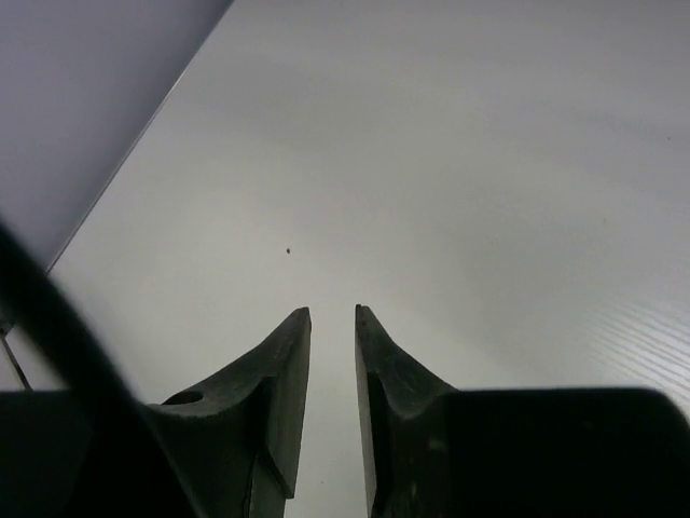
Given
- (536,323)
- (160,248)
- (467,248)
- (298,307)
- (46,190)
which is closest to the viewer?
(536,323)

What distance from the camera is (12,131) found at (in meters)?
0.532

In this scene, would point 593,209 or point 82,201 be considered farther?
point 82,201

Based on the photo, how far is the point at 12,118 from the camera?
0.526 m

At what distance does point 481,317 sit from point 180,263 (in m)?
0.313

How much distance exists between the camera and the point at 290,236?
392mm

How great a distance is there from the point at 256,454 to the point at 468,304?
0.237 metres

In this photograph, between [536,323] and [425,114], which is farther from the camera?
[425,114]

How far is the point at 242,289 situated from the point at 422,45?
0.934ft

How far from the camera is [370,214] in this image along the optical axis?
0.360 metres

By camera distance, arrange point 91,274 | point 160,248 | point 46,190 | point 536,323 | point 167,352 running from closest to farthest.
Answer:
point 536,323, point 167,352, point 160,248, point 91,274, point 46,190

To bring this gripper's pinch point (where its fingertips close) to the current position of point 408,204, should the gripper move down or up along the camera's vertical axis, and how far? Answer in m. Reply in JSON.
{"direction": "up", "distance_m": 0.066}

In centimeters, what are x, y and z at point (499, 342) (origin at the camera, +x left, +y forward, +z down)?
(-9.9, 27.7, 5.2)

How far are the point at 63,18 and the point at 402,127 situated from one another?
1.501ft

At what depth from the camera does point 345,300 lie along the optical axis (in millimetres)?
342

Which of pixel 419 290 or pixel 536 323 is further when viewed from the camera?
pixel 419 290

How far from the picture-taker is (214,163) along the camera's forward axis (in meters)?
0.481

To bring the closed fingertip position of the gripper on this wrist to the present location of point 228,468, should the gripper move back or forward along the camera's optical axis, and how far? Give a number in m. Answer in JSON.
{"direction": "back", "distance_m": 0.085}

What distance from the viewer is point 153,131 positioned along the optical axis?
1.856ft

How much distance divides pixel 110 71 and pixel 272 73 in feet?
0.834

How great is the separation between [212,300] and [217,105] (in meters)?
0.256

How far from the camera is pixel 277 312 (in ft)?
1.208

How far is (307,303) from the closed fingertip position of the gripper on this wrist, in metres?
0.210

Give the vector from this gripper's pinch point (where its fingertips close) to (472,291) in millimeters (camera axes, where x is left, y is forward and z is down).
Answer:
(-93, 148, 2)

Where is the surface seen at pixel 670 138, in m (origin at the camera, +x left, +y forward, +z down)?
(-0.209, 0.272, -0.080)

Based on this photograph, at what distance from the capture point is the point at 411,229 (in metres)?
0.336

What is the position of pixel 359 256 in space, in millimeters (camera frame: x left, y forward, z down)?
(-10, 350, -5)
